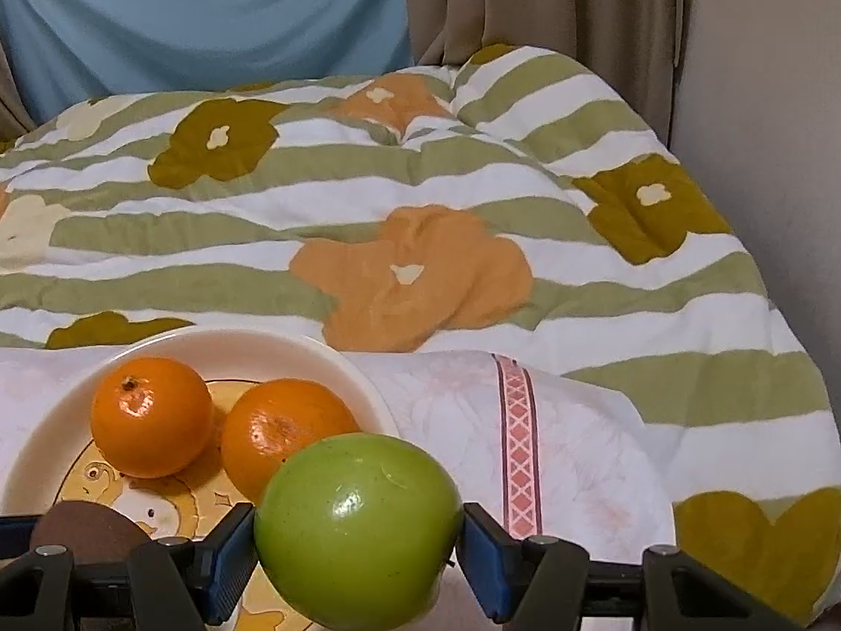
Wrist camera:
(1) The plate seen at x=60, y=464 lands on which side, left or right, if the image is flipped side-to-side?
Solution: Right.
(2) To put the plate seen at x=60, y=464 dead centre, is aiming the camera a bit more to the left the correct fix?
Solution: Yes.
